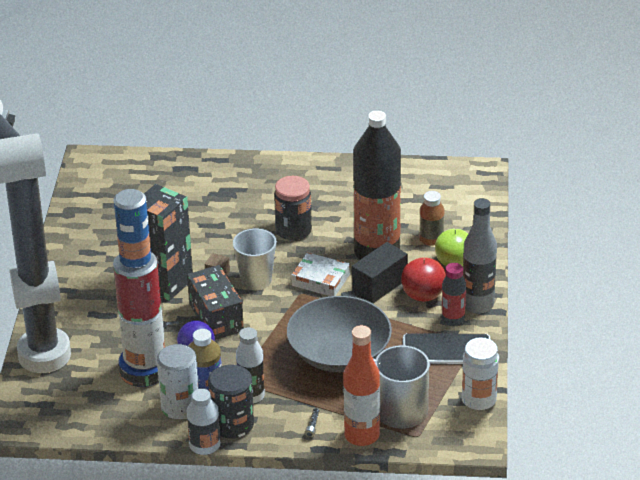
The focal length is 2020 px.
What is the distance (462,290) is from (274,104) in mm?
2177

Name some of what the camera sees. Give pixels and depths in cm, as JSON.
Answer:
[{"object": "box", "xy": [320, 274], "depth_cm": 373.0}]

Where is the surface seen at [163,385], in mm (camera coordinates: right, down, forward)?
(-266, 247, 3432)

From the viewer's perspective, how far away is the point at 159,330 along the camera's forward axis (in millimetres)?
3489

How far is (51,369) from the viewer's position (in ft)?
11.702

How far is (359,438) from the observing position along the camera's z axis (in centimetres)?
340.5

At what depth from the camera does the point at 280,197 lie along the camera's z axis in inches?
149.37

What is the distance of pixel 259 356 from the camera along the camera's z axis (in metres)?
3.445

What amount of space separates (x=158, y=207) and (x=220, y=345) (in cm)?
27.1

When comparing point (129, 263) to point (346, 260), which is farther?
point (346, 260)

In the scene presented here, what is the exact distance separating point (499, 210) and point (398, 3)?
7.505 ft

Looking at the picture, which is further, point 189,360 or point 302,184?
point 302,184

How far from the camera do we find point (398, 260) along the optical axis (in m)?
3.702

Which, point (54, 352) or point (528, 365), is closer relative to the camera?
point (54, 352)

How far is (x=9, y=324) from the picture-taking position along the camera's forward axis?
4.982m

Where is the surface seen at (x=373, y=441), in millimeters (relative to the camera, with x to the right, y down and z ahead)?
(91, 341, 3418)

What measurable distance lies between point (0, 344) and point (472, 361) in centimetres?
183.5

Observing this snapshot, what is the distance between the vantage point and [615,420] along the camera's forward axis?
4.683m
